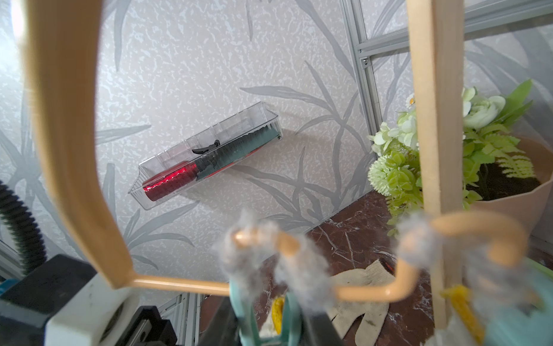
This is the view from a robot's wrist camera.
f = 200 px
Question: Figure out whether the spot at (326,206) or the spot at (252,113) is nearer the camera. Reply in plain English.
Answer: Checking the spot at (252,113) against the spot at (326,206), the one with less depth is the spot at (252,113).

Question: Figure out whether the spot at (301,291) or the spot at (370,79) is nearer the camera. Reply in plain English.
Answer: Checking the spot at (370,79) against the spot at (301,291), the one with less depth is the spot at (301,291).

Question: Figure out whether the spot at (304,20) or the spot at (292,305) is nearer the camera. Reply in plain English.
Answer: Checking the spot at (292,305) against the spot at (304,20), the one with less depth is the spot at (292,305).

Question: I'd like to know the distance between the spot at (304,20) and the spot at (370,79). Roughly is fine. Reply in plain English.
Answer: Measured in 3D, the distance from the spot at (304,20) to the spot at (370,79) is 24 centimetres.

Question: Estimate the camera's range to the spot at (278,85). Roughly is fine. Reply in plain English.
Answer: From where the picture was taken, the spot at (278,85) is about 54 centimetres away.

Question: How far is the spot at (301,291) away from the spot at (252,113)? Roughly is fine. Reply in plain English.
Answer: distance from the spot at (301,291) to the spot at (252,113) is roughly 50 centimetres

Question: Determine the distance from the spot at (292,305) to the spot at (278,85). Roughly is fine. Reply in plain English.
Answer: The distance from the spot at (292,305) to the spot at (278,85) is 53 centimetres.

